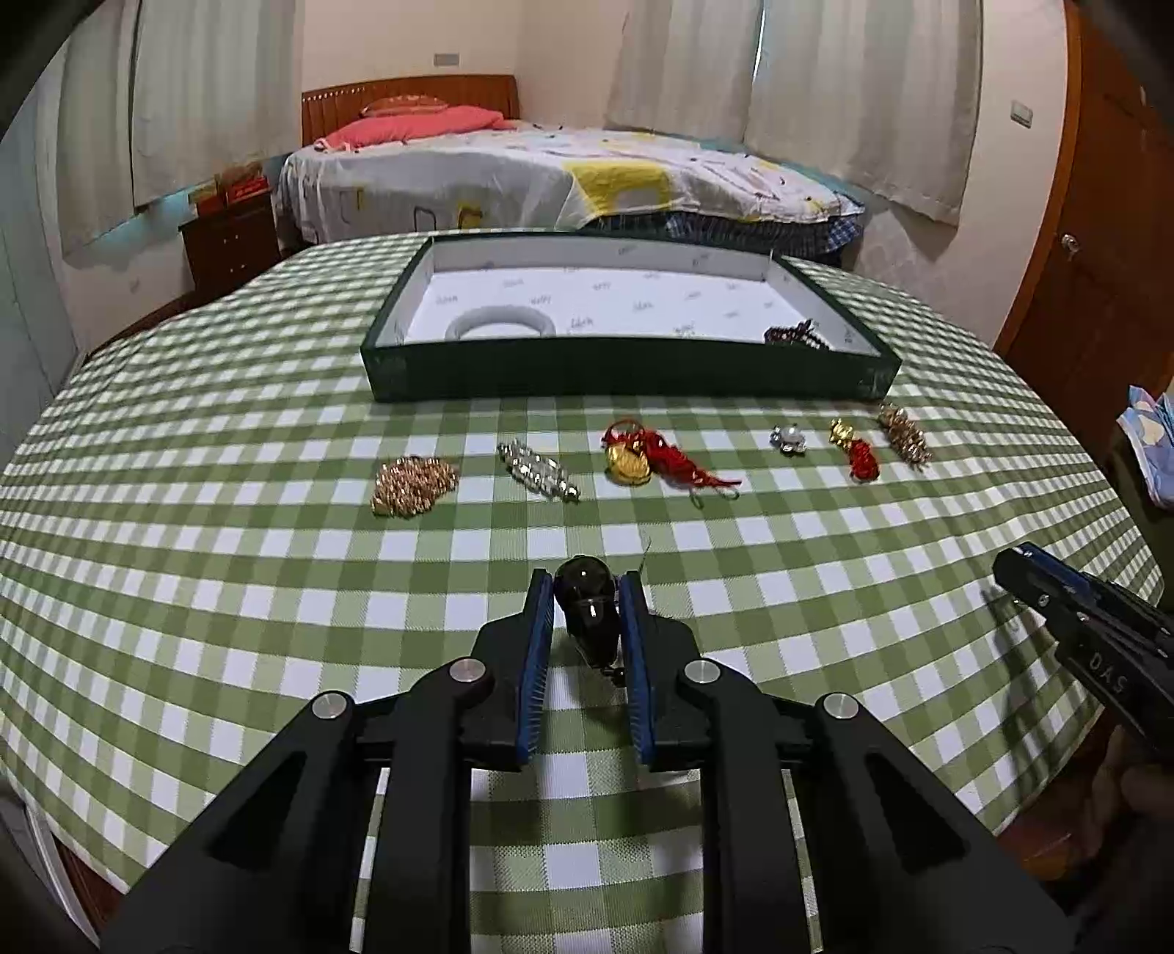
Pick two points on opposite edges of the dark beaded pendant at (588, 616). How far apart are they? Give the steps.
Physical size ≈ 3.3 cm
Edge pixels: (581, 555), (595, 669)
Size in pixels = sqrt((595 - 581)^2 + (669 - 555)^2) = 115 px
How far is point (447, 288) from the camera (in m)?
0.33
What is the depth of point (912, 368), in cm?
32.3
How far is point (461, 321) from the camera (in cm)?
27.4
